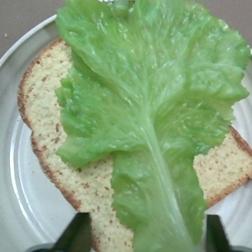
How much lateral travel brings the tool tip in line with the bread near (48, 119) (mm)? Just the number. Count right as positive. -63
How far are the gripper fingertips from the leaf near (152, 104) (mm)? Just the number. 68
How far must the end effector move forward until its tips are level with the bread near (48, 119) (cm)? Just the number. 2.6
